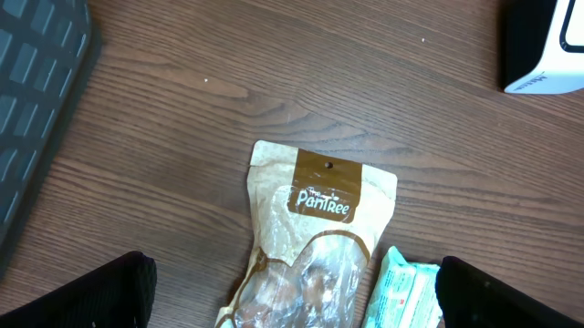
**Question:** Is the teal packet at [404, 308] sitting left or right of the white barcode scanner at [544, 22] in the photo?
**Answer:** left

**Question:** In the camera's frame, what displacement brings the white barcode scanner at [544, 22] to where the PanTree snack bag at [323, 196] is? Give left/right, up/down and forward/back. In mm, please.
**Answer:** left 207, down 164, forward 9

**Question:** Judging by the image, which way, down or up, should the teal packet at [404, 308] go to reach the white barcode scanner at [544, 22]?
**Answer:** up

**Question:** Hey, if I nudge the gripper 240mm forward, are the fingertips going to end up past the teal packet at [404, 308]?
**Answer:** yes

